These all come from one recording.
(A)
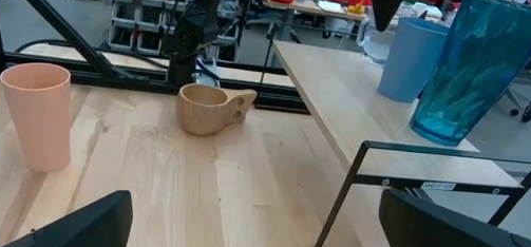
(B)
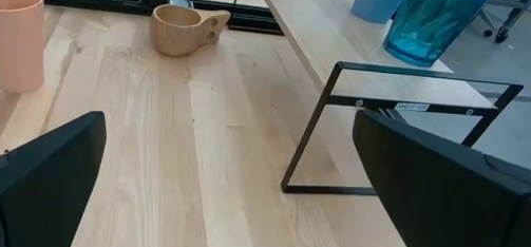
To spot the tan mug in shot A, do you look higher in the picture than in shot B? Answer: no
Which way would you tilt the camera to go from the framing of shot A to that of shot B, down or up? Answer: down
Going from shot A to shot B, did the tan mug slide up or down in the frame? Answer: up
